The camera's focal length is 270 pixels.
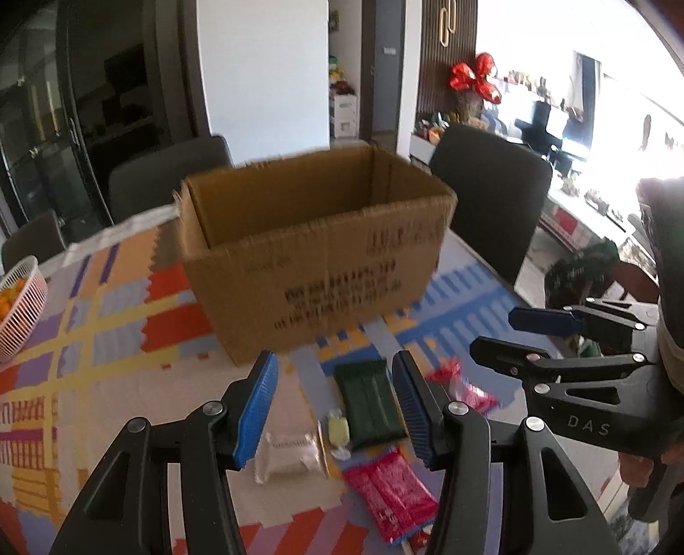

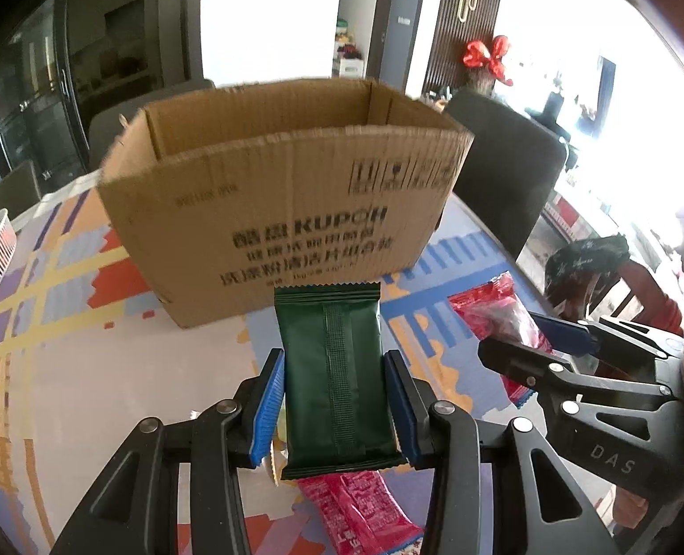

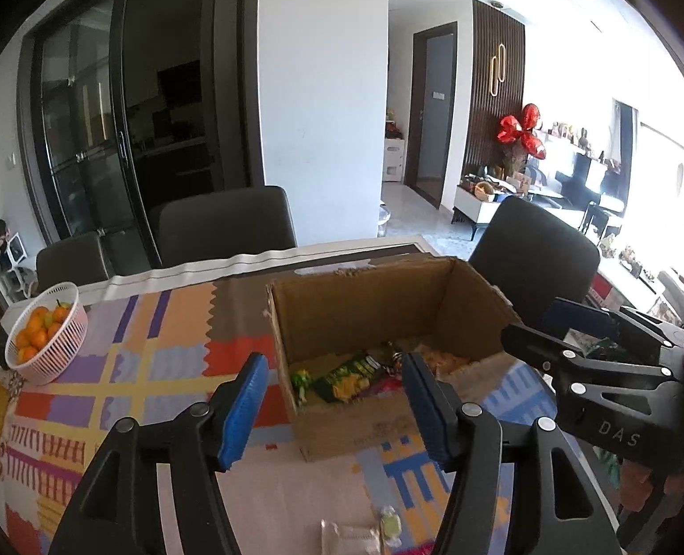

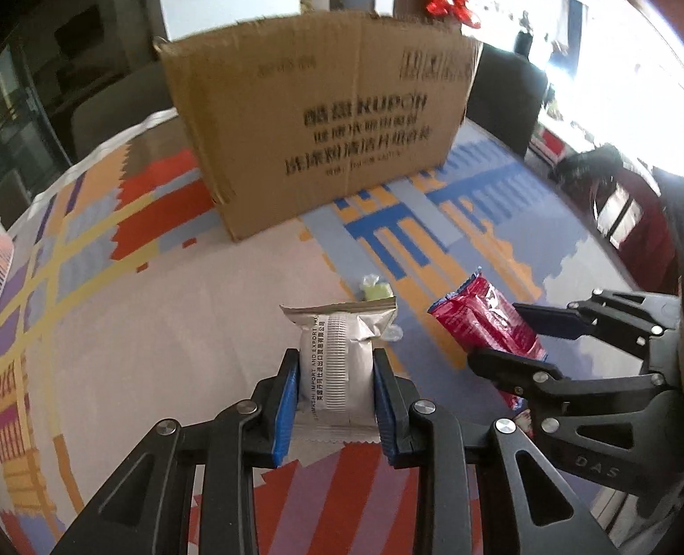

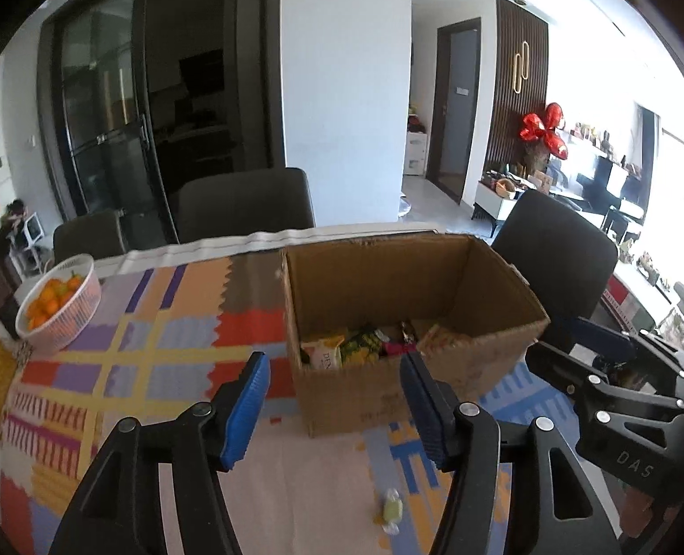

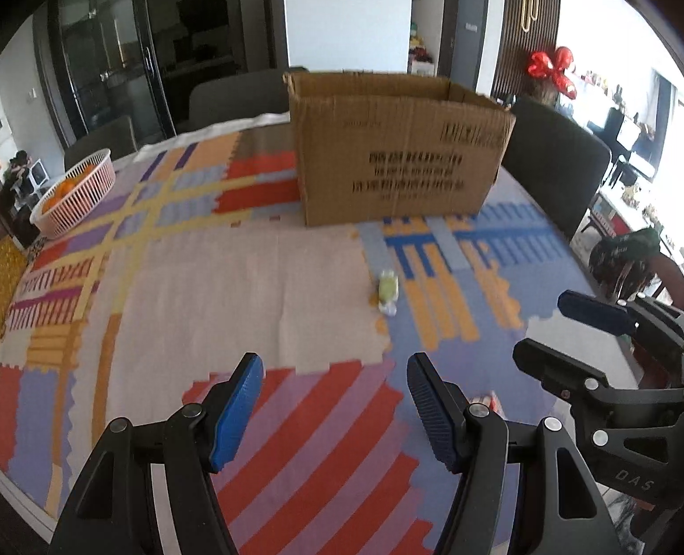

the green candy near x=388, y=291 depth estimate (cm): 24
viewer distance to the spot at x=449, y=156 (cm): 25
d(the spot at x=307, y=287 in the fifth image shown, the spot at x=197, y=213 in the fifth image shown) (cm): 52
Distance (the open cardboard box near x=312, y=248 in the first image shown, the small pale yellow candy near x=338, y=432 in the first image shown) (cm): 16
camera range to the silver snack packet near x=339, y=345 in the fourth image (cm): 10
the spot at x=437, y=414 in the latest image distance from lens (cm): 8
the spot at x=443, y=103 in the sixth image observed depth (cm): 20
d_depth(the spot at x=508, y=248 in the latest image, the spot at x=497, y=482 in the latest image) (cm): 25
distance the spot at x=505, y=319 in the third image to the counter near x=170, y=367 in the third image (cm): 46
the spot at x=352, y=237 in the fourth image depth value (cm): 21
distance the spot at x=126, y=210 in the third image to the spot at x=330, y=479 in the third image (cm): 167
